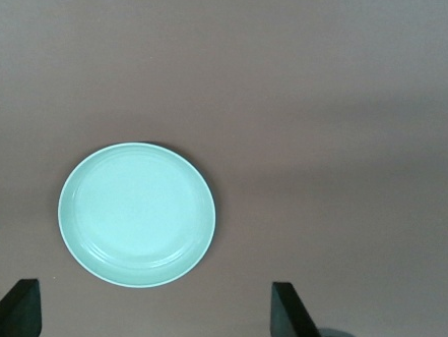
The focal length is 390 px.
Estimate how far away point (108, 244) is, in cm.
52.7
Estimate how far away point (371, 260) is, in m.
0.53
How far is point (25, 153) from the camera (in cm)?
50.2
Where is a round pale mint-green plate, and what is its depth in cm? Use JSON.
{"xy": [136, 206], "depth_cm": 51.4}
